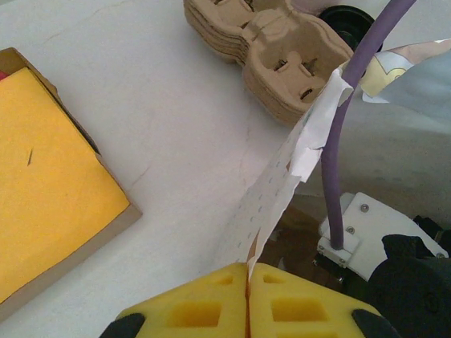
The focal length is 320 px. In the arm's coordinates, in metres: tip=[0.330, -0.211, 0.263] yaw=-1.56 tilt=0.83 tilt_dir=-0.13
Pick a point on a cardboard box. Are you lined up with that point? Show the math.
Cardboard box: pixel (7, 61)
Going straight down, the gripper lands at: (211, 282)
Gap right in the picture ≈ -0.215 m
Gap up in the picture ≈ 0.209 m
Picture right, in the arm's axes = (cos(yaw), sin(yaw)) = (cos(-1.56), sin(-1.56)) = (0.011, -1.000)
Picture up, in the arm's axes = (-sin(yaw), cos(yaw)) = (1.000, 0.011)
Move = gap right * picture right + gap up * picture up = -0.215 * (0.011, -1.000) + 0.209 * (1.000, 0.011) = (0.207, 0.217) m
Target = tip + move = (0.330, -0.211) + (0.207, 0.217) = (0.537, 0.006) m
Length of the move = sqrt(0.207^2 + 0.217^2) = 0.300 m
Lined up (within 0.02 m)? 0.300 >= 0.02, so no
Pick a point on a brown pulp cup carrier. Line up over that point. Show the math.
Brown pulp cup carrier: pixel (287, 51)
Going straight down, the gripper lands at: (211, 282)
Gap right in the picture ≈ 0.079 m
Gap up in the picture ≈ 0.249 m
Picture right, in the arm's axes = (cos(yaw), sin(yaw)) = (cos(-1.56), sin(-1.56)) = (0.011, -1.000)
Picture up, in the arm's axes = (-sin(yaw), cos(yaw)) = (1.000, 0.011)
Move = gap right * picture right + gap up * picture up = 0.079 * (0.011, -1.000) + 0.249 * (1.000, 0.011) = (0.250, -0.076) m
Target = tip + move = (0.330, -0.211) + (0.250, -0.076) = (0.580, -0.287) m
Length of the move = sqrt(0.250^2 + (-0.076)^2) = 0.261 m
Already lined up (within 0.02 m)? 0.261 >= 0.02, so no
